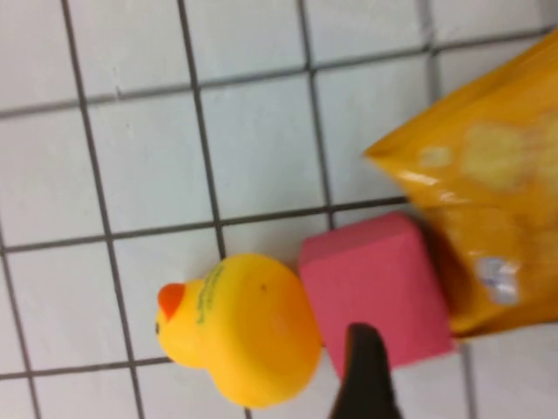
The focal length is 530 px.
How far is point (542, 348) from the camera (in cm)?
18.8
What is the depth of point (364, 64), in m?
0.179
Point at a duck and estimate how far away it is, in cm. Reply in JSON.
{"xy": [244, 328], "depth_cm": 15.2}
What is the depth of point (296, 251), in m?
0.187
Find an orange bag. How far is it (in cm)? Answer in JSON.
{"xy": [488, 174], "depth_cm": 15.6}
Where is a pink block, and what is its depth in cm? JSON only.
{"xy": [374, 287], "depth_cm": 15.5}
